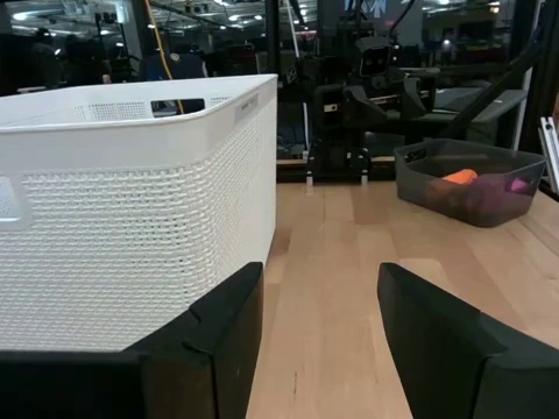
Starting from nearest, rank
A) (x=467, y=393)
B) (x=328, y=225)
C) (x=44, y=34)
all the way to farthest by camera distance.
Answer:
(x=467, y=393) → (x=328, y=225) → (x=44, y=34)

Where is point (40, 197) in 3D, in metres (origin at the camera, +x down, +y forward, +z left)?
(-0.007, 0.220, 0.140)

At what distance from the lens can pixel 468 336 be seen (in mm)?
64

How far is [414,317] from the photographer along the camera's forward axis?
0.267 ft

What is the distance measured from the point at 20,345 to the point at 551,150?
0.798 meters

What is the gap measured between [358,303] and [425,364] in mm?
356

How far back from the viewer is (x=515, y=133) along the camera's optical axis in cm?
74.5

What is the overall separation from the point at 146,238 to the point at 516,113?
2.545 feet

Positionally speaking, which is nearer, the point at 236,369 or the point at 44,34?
the point at 236,369

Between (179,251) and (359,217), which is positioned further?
(359,217)

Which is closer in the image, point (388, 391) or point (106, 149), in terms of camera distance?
point (106, 149)

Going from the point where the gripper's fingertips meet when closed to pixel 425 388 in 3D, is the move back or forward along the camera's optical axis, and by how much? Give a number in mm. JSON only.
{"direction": "back", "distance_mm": 32}

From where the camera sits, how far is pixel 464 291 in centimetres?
42.3

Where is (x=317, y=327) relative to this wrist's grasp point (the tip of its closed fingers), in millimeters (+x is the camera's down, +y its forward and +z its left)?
(102, 279, -28)

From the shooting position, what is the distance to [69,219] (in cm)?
22.4

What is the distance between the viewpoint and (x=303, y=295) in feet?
1.451

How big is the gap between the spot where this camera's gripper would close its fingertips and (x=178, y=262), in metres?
0.143

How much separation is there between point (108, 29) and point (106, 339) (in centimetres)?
345.9

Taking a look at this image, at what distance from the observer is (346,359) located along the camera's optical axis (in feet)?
1.133

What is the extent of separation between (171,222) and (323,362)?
0.209 metres

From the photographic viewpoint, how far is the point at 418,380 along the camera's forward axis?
8.1cm

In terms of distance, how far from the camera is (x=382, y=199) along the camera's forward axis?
0.709 metres

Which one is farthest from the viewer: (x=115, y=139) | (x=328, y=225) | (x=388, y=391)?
(x=328, y=225)

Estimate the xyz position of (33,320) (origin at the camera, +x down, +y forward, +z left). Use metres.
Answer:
(0.075, 0.251, 0.166)

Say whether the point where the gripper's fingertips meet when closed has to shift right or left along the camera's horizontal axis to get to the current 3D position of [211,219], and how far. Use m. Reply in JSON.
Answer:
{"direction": "left", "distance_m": 0.053}

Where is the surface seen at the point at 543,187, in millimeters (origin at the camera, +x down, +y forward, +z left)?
(-39, 677, -481)

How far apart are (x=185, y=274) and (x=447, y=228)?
18.24 inches
